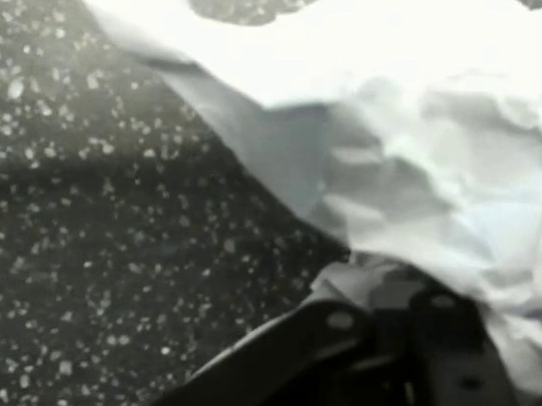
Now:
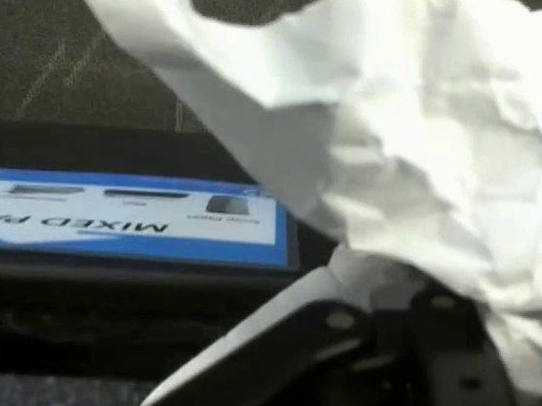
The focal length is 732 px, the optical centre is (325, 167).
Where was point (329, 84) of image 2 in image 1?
moved
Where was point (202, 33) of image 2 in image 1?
moved
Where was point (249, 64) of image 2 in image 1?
moved
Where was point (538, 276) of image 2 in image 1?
moved
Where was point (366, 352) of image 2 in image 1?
on the gripper
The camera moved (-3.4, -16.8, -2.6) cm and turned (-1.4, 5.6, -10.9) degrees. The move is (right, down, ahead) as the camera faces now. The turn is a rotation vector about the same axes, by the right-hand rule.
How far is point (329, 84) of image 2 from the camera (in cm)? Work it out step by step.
Match in image 1: it moved, so can't triangulate
Depth ≈ 12.5 cm
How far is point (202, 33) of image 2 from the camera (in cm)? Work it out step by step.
Match in image 1: it moved, so can't triangulate
Depth ≈ 12.4 cm
